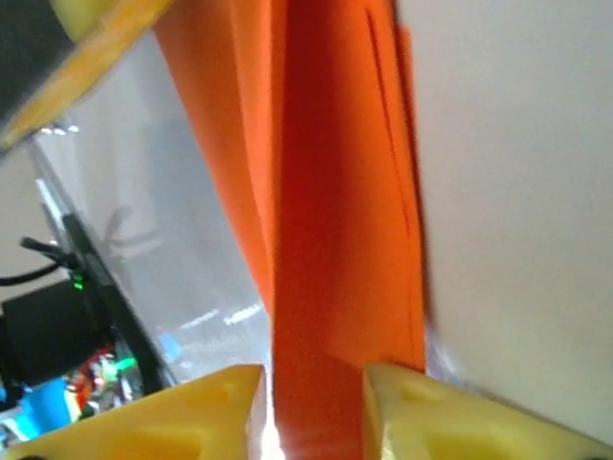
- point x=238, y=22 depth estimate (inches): 4
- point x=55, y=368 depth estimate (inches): 15
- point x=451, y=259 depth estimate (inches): 3
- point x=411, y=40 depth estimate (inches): 3
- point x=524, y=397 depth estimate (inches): 3
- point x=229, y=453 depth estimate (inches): 3
